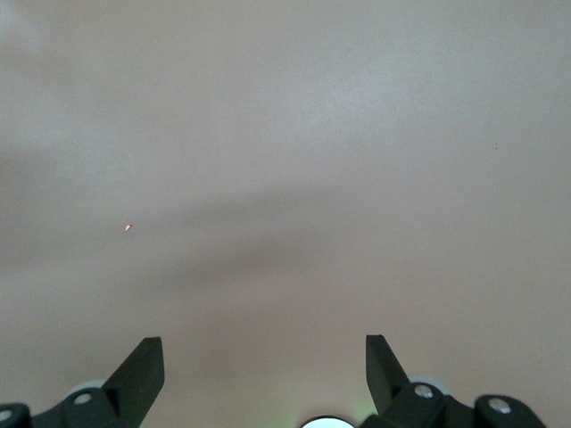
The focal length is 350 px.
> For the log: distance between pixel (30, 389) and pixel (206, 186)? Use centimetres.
60.2 centimetres
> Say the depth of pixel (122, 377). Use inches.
4.6 inches
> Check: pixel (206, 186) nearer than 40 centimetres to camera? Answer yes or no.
No
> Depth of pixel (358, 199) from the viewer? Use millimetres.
624 millimetres
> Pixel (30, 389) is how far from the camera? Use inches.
29.2 inches
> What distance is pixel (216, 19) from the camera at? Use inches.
22.5 inches
